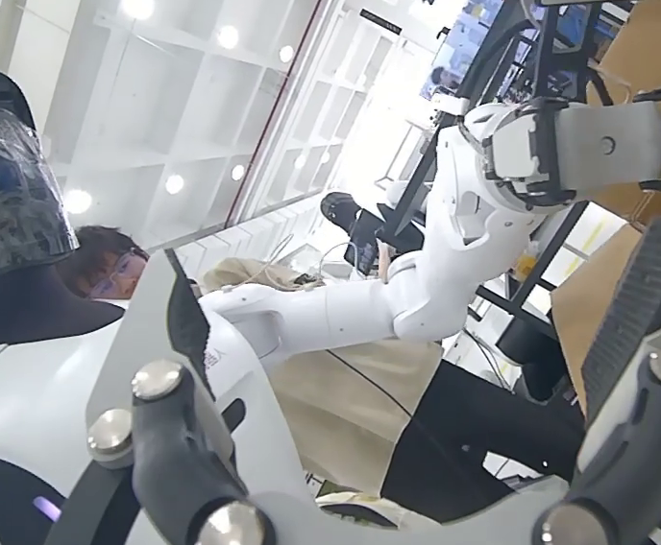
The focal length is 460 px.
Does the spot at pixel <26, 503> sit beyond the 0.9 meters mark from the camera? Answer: No.
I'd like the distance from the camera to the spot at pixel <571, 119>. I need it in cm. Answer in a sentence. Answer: The estimated depth of the spot at pixel <571, 119> from the camera is 19.6 centimeters.
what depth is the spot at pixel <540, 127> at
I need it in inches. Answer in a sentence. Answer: The spot at pixel <540, 127> appears at a camera distance of 7.8 inches.
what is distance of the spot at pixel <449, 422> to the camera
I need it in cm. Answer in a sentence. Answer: The camera sees the spot at pixel <449, 422> at a depth of 131.6 centimeters.
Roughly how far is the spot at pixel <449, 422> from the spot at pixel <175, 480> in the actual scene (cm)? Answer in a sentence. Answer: A string stretched from the spot at pixel <449, 422> to the spot at pixel <175, 480> would measure 134.9 centimeters.
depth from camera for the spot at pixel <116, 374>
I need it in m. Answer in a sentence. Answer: The spot at pixel <116, 374> has a depth from the camera of 0.098 meters.
